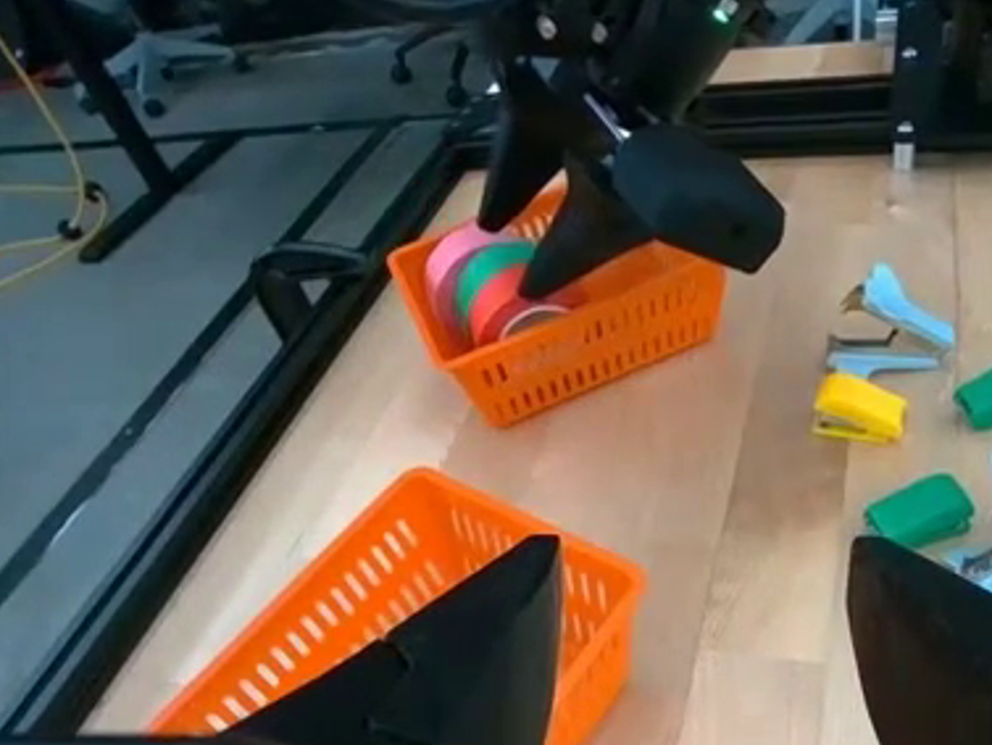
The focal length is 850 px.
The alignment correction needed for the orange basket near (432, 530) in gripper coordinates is 3.4 inches left and 3.9 inches down.
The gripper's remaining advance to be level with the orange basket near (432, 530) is 8.1 inches.
